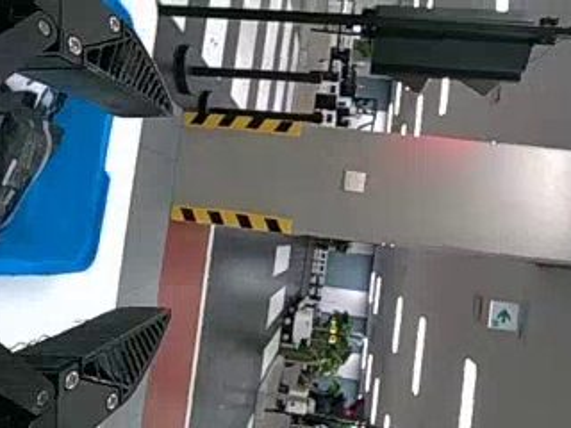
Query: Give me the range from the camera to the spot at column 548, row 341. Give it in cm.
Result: 255.5 cm
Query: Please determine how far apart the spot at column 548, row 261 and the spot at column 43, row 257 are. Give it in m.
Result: 2.499 m
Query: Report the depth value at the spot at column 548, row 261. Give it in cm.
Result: 215.5 cm
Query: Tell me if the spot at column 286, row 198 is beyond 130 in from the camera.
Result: No
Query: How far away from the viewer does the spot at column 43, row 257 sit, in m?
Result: 0.435 m
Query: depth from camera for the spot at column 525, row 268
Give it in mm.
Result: 2970 mm
